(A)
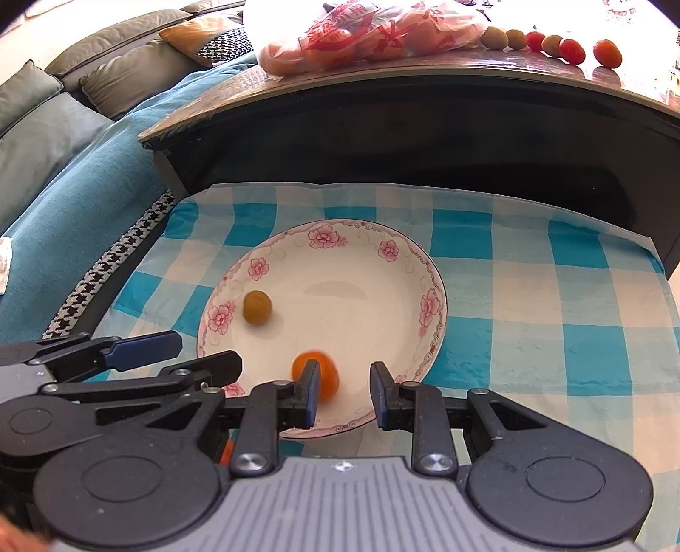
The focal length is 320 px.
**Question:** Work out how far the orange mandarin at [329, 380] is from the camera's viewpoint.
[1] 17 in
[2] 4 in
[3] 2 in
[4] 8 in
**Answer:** 4

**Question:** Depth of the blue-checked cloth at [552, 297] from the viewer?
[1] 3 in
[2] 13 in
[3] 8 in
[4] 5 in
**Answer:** 3

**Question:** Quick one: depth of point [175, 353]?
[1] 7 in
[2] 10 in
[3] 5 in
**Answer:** 1

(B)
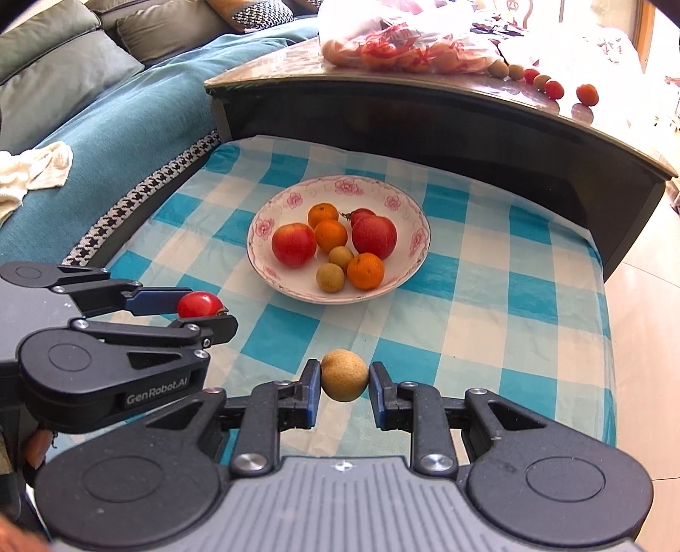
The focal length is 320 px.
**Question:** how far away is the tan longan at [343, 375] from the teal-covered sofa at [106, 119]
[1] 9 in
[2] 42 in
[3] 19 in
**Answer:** 3

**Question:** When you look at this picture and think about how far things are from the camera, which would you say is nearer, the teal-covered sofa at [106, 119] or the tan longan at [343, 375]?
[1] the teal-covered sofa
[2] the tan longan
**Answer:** 2

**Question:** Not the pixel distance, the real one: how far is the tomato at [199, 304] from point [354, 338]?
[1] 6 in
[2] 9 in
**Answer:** 1

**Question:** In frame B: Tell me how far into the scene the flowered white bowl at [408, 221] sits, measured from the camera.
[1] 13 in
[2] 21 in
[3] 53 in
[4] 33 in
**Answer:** 1

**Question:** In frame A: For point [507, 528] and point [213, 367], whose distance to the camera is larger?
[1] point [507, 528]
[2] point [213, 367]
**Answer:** 2

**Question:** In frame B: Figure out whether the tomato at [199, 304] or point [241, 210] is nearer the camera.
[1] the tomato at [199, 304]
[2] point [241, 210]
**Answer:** 1

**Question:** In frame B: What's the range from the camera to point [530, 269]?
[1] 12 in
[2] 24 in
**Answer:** 1

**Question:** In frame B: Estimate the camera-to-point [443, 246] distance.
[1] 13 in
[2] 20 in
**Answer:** 1

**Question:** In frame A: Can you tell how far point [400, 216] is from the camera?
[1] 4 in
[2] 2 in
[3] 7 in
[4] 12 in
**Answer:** 4

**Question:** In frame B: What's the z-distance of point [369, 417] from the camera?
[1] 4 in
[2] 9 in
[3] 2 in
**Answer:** 2

